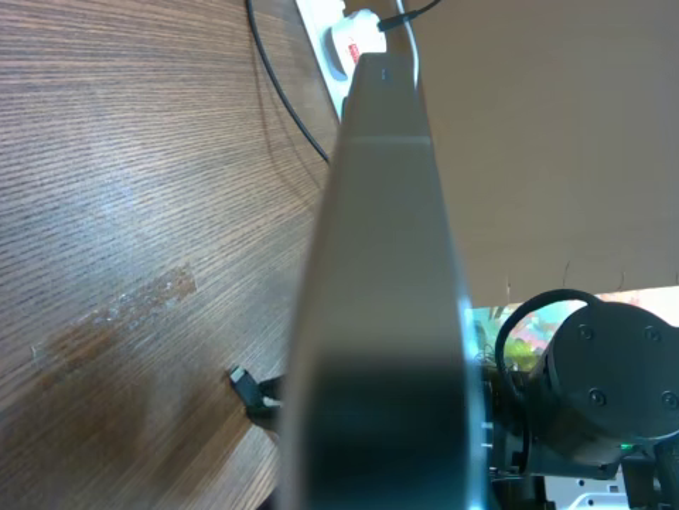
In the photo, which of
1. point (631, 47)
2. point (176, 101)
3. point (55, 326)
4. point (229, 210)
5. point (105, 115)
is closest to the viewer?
point (55, 326)

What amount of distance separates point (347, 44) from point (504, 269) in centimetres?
66.3

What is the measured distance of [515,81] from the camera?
0.802m

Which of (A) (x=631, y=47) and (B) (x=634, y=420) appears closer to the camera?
(B) (x=634, y=420)

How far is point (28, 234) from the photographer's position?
0.586ft

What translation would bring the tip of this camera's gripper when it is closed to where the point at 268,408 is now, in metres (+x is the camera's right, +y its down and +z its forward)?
(-0.049, 0.056, 0.179)

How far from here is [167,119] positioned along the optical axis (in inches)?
9.80

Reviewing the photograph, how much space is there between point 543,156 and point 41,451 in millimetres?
857

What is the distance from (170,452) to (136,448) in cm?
2.1

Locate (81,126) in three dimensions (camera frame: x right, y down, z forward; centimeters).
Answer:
(-10.8, -5.4, 20.4)

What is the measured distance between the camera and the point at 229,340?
0.897 feet

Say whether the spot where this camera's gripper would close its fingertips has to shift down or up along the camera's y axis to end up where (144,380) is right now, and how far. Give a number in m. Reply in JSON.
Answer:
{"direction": "down", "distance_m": 0.023}

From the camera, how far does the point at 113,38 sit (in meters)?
0.224

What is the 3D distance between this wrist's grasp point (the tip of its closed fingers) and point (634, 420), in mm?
123

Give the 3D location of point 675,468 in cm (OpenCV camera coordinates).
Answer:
(15.5, 9.9, 19.6)

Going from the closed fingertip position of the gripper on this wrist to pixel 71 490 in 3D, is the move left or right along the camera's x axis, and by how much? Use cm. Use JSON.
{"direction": "left", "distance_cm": 10.8}

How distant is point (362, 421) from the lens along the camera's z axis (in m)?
0.042

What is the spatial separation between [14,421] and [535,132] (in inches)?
33.69

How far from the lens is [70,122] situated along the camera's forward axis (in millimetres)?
199

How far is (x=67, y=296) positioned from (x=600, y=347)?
0.698ft

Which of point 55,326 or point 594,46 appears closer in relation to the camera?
point 55,326

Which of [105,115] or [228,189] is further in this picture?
[228,189]

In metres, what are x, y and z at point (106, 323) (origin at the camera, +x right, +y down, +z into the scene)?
(-0.098, 0.029, 0.203)

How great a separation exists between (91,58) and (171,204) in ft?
0.239

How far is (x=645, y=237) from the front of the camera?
2.664 feet

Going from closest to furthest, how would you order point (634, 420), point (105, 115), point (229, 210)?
1. point (634, 420)
2. point (105, 115)
3. point (229, 210)

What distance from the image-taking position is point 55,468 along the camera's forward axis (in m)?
0.177
